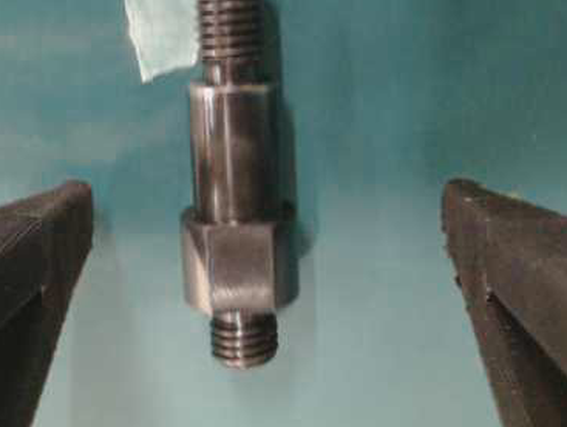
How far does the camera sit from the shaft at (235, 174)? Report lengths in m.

I'd estimate 0.150 metres.

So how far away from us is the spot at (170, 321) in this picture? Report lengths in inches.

6.7 inches from the camera.

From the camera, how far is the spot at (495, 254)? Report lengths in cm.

13.0 centimetres, roughly.

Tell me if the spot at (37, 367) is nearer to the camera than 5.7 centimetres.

No

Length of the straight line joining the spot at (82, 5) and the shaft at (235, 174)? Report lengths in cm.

Around 3.4 centimetres, point to point.

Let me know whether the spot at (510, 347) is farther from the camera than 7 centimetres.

Yes

